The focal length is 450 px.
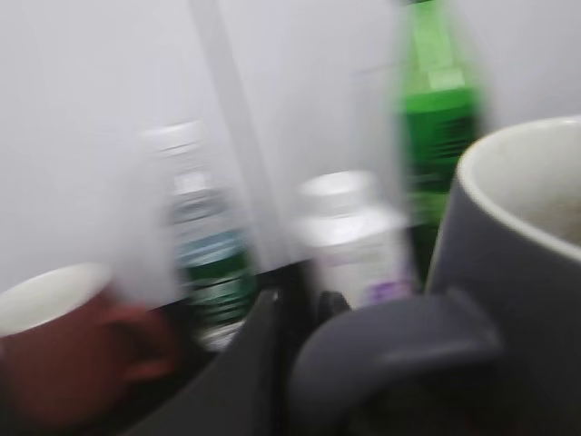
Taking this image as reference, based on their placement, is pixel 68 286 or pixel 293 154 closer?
pixel 68 286

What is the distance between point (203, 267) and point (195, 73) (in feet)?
0.515

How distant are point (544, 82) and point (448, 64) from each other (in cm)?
25.2

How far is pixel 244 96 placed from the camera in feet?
1.236

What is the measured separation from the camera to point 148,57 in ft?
1.135

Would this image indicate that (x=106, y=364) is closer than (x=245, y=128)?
Yes

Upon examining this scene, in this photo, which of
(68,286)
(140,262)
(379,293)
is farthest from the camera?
(140,262)

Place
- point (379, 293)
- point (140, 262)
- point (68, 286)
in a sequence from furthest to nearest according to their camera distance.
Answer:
point (140, 262)
point (68, 286)
point (379, 293)

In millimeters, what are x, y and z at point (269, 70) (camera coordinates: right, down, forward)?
(-18, -112, 376)

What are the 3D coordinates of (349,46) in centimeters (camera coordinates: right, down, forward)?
(5.1, -13.6, 39.1)

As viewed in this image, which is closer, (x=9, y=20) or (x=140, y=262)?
(x=9, y=20)

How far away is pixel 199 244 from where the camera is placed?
31.1 cm

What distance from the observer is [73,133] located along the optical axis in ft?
1.141

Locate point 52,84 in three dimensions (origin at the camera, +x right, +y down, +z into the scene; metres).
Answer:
(-0.176, -0.088, 0.334)

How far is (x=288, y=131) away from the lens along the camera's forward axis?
0.397 meters

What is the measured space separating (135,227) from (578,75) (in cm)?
48.0

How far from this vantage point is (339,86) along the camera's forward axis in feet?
1.311

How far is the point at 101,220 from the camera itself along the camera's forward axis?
1.225ft

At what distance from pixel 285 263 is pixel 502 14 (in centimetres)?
32.0

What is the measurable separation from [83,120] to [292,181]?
180mm

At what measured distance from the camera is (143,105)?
1.166 ft

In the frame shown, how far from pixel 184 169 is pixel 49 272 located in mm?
132

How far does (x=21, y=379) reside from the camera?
0.901ft
